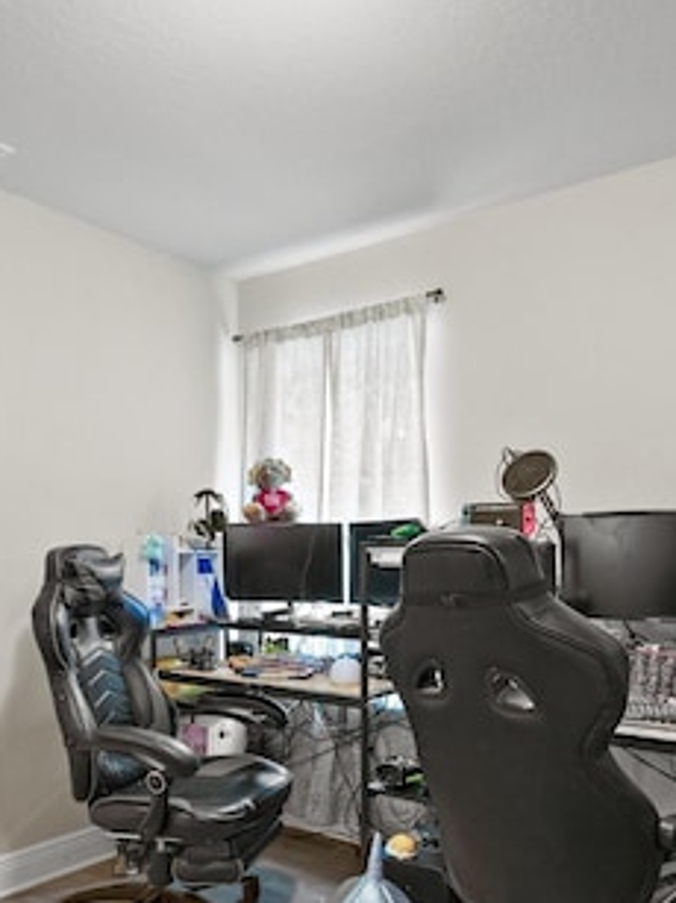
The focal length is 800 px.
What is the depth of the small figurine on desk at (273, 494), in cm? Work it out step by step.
Endpoints: (270, 457), (270, 522)
True span ~ 28.7 cm
Apparent span = 522 - 457 = 65 px
Depth = focal length * true span / apparent span = 800 * 28.7 / 65 = 353.2 cm
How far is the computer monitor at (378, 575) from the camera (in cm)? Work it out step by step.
Endpoints: (386, 519), (386, 605)
True span ~ 33.6 cm
Apparent span = 605 - 519 = 86 px
Depth = focal length * true span / apparent span = 800 * 33.6 / 86 = 312.6 cm
